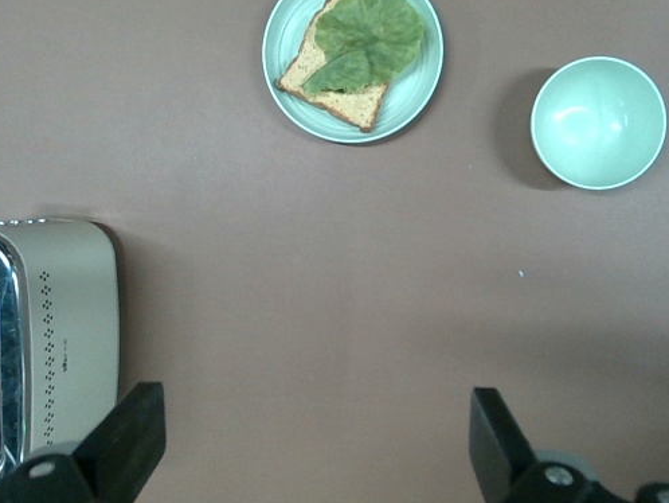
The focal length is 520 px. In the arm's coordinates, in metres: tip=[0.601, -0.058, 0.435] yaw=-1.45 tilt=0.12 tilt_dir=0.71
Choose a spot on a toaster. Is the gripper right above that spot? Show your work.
Toaster: at (16, 293)
Going straight down, the gripper lands at: (367, 275)
Gap right in the image ≈ -0.296 m
Gap up in the image ≈ 0.005 m (as if seen from straight overhead; perspective puts the point's pixel below the landing spot)
Image right, in the arm's axes = (cos(yaw), sin(yaw)) = (cos(-1.45), sin(-1.45)) = (0.121, -0.993)
Image up, in the arm's axes = (-sin(yaw), cos(yaw)) = (0.993, 0.121)
Move = gap right × image right + gap up × image up = -0.296 × (0.121, -0.993) + 0.005 × (0.993, 0.121) = (-0.031, 0.295) m
Target = tip + move = (0.601, -0.058) + (-0.031, 0.295) = (0.570, 0.237) m
Distance to move = √((-0.031)² + 0.295²) = 0.297 m
Lined up (within 0.02 m)? 0.297 ≥ 0.02, so no
